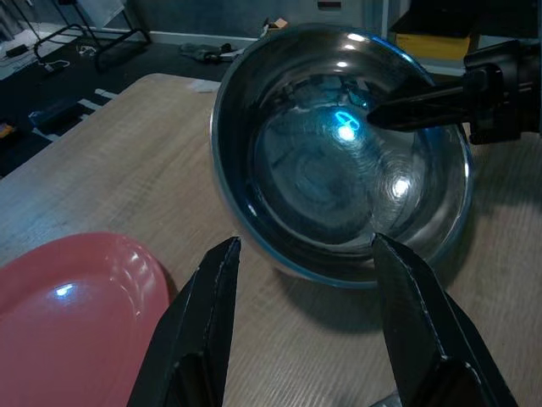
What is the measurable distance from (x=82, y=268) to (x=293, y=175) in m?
0.188

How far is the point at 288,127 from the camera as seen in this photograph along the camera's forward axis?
0.827 ft

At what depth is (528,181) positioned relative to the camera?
0.258m

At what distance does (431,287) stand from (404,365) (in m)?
0.018

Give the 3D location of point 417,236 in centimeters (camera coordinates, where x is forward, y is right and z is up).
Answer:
(23.1, 9.5, -2.3)

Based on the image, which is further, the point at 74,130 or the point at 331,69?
the point at 74,130

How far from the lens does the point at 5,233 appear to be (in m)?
0.347

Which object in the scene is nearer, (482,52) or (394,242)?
(394,242)

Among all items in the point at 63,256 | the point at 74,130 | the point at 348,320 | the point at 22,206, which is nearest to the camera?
the point at 348,320

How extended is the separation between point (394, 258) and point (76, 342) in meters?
0.243

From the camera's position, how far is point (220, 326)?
0.077m

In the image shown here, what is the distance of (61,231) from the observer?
332 mm

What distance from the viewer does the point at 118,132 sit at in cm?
43.5

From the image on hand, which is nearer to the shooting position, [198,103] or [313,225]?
[313,225]

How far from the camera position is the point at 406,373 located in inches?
2.98

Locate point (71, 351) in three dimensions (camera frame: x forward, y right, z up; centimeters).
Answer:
(23.9, -14.2, -10.3)

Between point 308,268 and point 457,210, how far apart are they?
0.355 ft

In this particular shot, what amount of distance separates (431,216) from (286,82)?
0.451 feet

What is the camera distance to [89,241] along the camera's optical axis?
11.44 inches

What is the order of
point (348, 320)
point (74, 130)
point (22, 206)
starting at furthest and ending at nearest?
1. point (74, 130)
2. point (22, 206)
3. point (348, 320)

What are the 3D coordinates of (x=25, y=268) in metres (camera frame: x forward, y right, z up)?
(0.284, -0.208, -0.054)

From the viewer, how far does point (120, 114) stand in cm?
46.4

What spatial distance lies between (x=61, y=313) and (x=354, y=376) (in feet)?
0.713
